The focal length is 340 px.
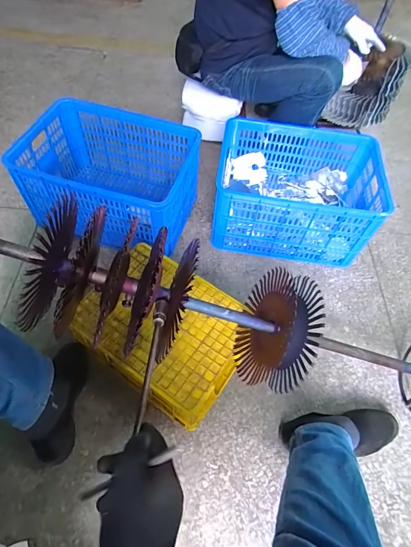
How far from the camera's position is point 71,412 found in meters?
0.748

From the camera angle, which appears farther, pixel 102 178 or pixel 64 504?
pixel 102 178

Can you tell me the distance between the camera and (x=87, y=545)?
65.4 cm

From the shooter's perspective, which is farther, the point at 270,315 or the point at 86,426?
the point at 86,426

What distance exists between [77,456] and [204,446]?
281 millimetres

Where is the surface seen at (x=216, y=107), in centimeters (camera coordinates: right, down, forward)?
(3.7, -54.1, 109.8)

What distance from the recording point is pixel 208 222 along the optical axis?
108.4cm

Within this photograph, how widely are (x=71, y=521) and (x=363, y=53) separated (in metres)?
1.425

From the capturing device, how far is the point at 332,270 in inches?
39.39

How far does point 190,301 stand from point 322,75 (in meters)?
0.676

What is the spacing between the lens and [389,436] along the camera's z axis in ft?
2.423

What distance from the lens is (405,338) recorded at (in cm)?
89.3

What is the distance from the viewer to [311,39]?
82.2 centimetres

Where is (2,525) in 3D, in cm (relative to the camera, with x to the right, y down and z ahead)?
(-39.8, 49.6, 66.1)

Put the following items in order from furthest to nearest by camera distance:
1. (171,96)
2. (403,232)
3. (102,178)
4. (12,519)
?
(171,96) → (102,178) → (403,232) → (12,519)

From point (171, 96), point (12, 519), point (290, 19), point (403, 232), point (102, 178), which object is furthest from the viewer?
point (171, 96)

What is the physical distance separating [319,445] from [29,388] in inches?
21.51

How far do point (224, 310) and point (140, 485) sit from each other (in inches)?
14.09

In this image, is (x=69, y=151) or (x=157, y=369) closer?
(x=157, y=369)

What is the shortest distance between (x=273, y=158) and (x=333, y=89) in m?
0.247

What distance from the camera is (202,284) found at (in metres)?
0.832

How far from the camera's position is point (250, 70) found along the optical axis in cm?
95.0

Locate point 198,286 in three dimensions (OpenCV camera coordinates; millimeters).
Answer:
(-17, 33, 824)
